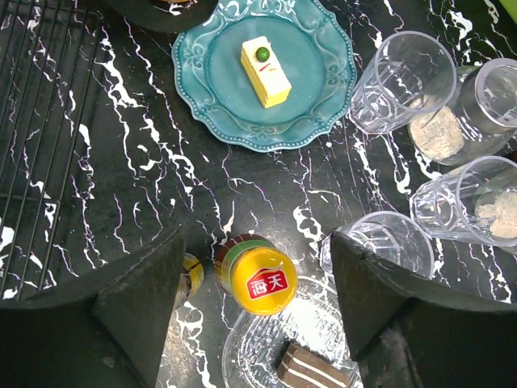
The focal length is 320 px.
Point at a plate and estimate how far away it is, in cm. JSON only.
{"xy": [311, 46], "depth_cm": 37.6}
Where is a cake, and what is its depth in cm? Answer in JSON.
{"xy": [261, 64], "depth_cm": 32.4}
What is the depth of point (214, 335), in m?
0.323
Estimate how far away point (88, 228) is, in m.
0.324
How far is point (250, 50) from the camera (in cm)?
32.5
